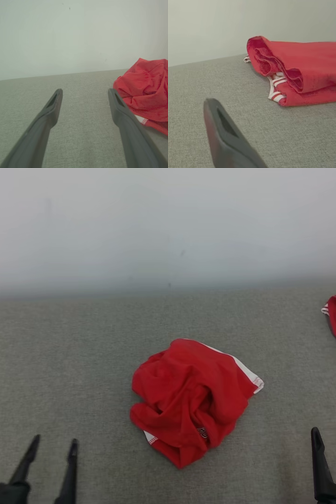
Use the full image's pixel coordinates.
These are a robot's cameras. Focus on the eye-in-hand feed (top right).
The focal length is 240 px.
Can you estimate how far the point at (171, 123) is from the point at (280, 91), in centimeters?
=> approximately 14.2 cm
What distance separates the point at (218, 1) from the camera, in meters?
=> approximately 0.589 m
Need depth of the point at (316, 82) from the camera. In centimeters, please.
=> approximately 30.9 cm
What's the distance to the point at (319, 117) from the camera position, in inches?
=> approximately 11.8 in
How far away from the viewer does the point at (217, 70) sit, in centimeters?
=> approximately 41.6 cm
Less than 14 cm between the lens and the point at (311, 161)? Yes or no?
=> no
